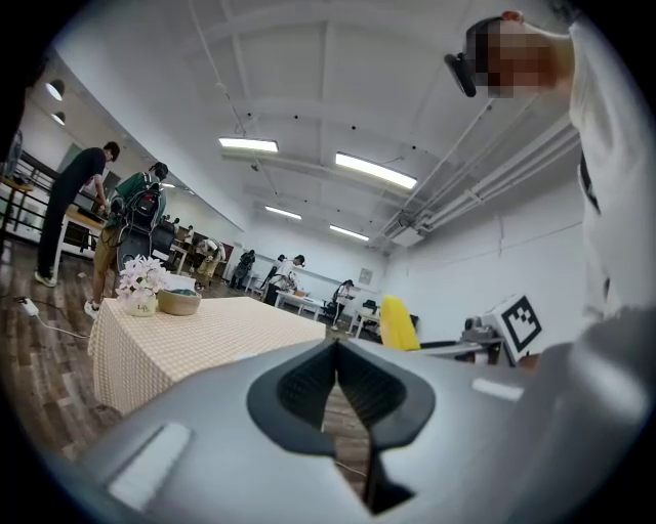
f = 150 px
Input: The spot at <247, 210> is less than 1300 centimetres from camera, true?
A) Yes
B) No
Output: A
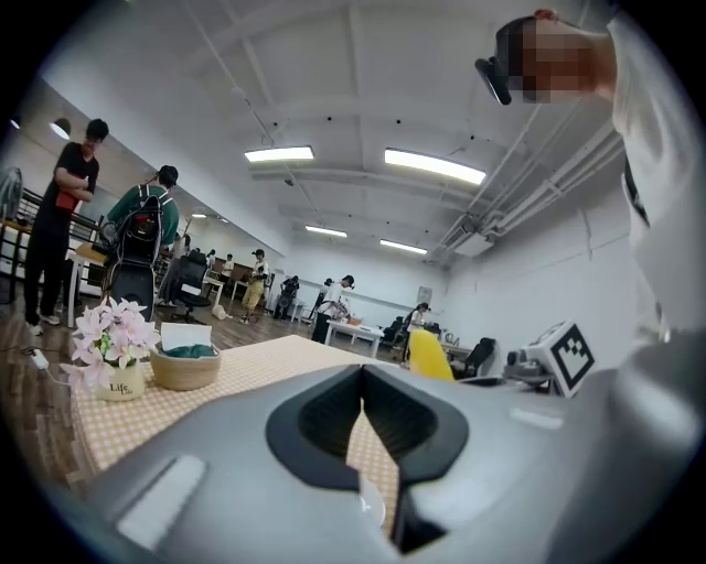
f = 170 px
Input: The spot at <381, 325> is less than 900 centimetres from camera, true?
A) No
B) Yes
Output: B
